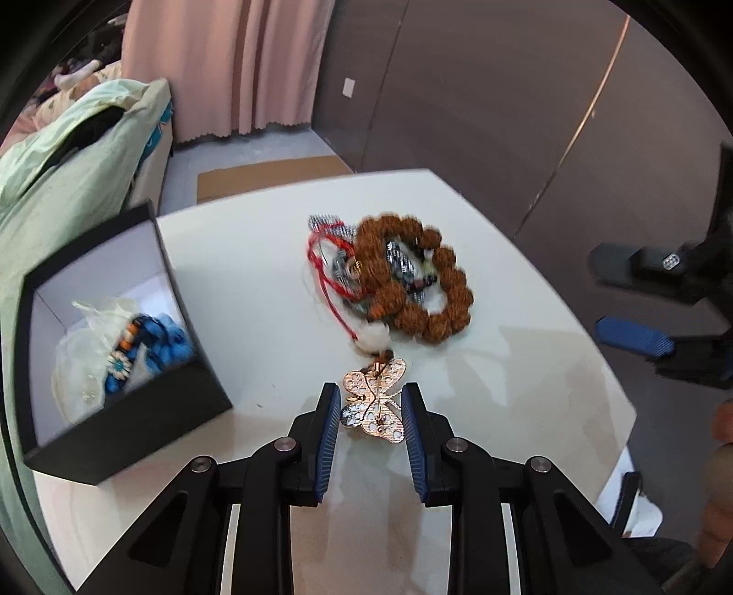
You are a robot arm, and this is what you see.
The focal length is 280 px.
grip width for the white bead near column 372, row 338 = 1.8 cm
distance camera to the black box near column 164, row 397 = 7.9 cm
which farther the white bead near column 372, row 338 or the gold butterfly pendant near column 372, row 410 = the white bead
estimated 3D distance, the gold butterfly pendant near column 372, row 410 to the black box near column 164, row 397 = 9.2 cm
